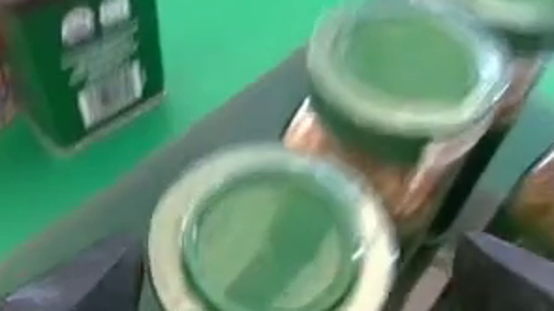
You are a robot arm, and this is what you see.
Operator: Estimate depth: pixel [406, 193]. No need to be exact.
Robot: 14 cm
Operator: pixel [331, 210] further from lens than pixel [160, 167]
Robot: no
Operator: Taking pixel [308, 295] as the closer one, how much farther is pixel [361, 45]? No need to be exact.
Robot: 3 cm
